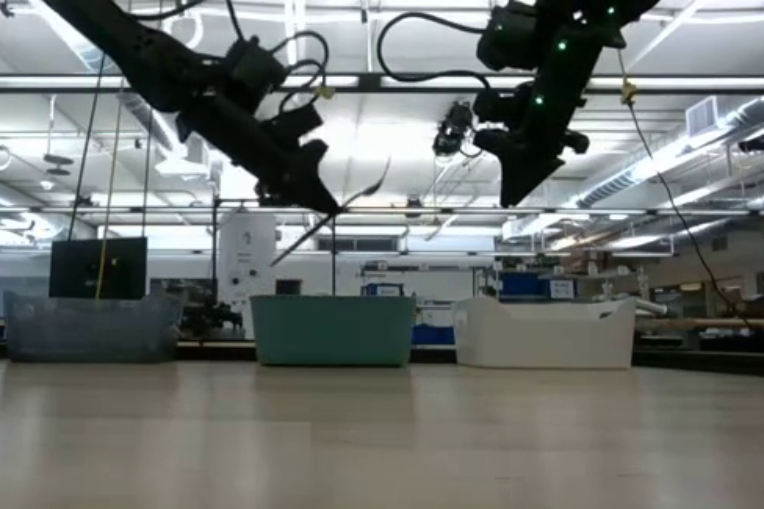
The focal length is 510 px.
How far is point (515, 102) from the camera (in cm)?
60.3
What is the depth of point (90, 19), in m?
0.52
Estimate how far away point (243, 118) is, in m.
0.59
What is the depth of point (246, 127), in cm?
58.9
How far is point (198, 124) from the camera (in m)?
0.57
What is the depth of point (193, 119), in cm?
57.2
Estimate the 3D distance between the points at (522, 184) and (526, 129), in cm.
6.4
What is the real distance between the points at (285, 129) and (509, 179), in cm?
28.3
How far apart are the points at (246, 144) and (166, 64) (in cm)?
11.7
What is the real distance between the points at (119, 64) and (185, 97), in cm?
7.7
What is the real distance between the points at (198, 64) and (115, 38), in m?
0.09
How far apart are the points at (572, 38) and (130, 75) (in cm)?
47.6
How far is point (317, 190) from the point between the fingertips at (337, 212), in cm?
4.5
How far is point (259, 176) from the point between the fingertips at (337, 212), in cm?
11.4
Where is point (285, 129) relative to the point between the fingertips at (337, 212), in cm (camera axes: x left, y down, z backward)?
6.4, -9.1, 5.6
